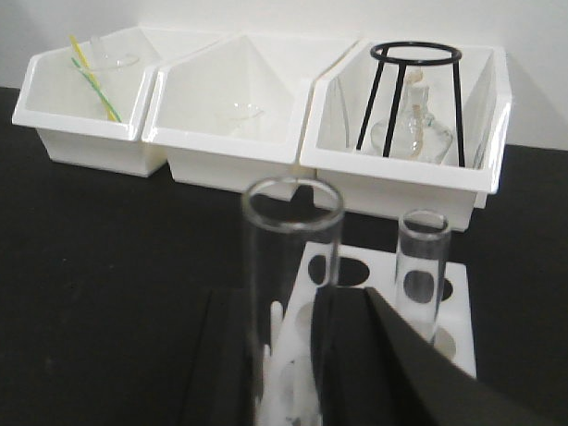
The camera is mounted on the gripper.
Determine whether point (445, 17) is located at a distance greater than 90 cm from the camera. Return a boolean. False
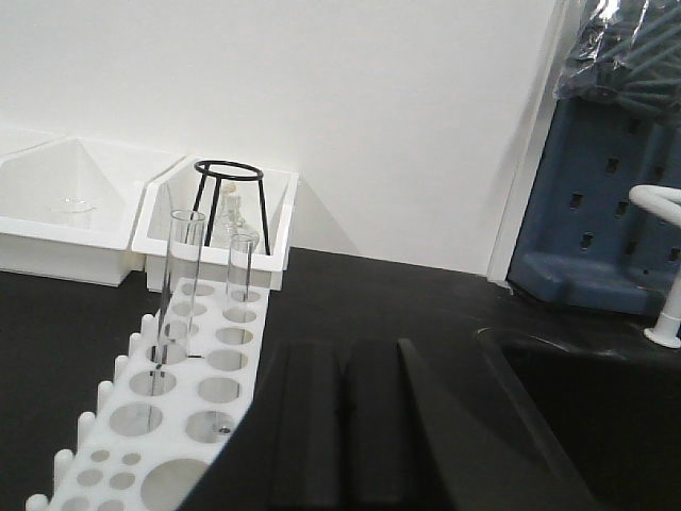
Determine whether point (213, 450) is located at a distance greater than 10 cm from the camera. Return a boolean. True
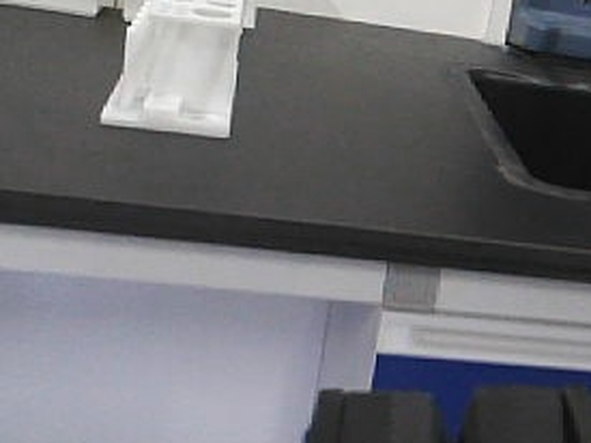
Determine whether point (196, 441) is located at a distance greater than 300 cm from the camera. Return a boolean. False
